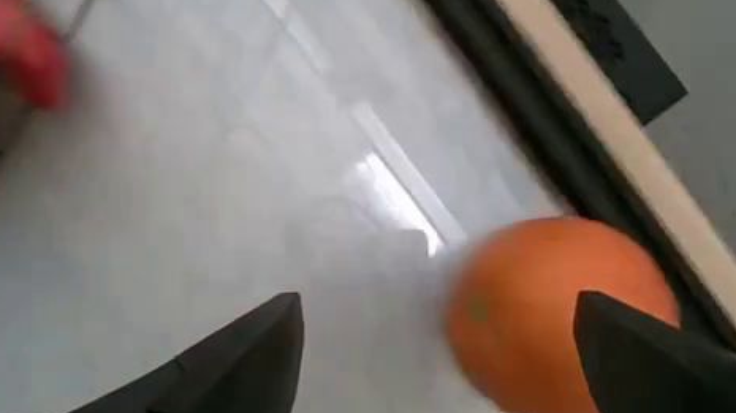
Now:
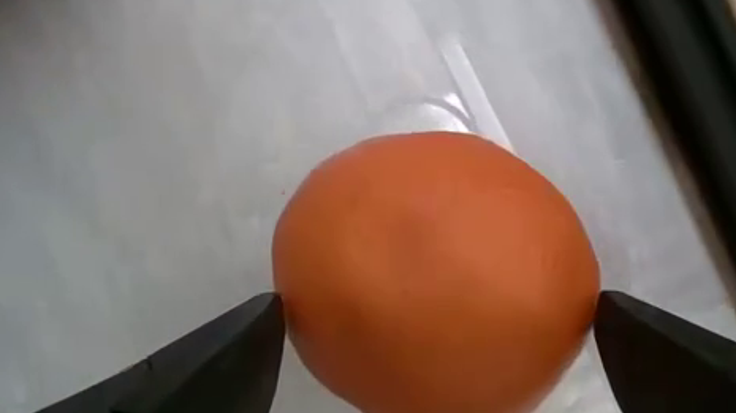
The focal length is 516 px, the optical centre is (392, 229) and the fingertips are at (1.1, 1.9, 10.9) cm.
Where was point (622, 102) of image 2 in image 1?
[512, 161]
